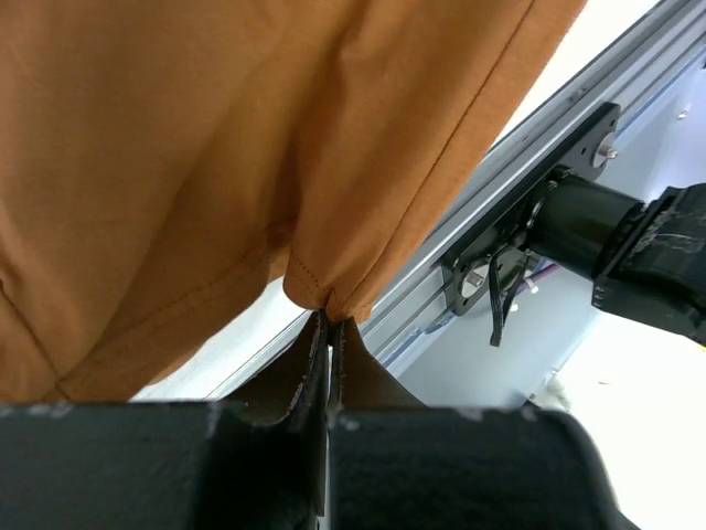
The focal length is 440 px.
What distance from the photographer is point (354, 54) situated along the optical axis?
0.454 ft

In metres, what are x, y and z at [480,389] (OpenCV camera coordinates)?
(0.146, 0.134, 0.487)

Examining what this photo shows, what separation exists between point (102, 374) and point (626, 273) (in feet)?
0.877

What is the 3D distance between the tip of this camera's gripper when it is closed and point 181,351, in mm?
55

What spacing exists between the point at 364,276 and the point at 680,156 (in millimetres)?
574

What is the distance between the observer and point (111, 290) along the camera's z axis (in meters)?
0.130

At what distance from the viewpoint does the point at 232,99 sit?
12.8 centimetres

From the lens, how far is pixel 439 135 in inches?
5.36

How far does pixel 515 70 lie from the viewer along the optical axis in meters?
0.135

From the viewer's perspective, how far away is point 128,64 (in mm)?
105

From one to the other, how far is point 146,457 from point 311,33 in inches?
5.30

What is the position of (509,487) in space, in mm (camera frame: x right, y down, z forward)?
(11, 15, 29)

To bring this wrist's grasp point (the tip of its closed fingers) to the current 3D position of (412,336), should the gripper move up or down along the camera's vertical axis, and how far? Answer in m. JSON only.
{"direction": "down", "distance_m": 0.029}

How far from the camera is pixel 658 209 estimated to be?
0.872 feet

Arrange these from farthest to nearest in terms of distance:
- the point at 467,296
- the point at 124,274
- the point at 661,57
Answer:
the point at 661,57, the point at 467,296, the point at 124,274

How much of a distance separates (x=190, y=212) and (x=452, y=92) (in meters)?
0.091

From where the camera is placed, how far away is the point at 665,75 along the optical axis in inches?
15.15

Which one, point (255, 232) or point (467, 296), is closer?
point (255, 232)

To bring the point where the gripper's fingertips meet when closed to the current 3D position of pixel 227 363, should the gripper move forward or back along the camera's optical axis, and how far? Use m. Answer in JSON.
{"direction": "forward", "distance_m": 0.042}

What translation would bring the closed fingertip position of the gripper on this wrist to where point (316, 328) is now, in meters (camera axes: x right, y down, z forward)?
(-0.005, -0.001, -0.027)

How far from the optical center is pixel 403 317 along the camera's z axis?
28.1 cm

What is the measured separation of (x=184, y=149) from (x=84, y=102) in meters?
0.027

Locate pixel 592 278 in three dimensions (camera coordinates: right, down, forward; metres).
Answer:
(0.158, 0.006, 0.281)

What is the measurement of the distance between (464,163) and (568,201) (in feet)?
0.597

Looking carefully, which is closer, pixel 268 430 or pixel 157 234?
pixel 268 430

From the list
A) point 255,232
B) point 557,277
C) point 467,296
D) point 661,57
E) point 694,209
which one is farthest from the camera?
point 557,277

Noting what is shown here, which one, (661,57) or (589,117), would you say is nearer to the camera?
(589,117)
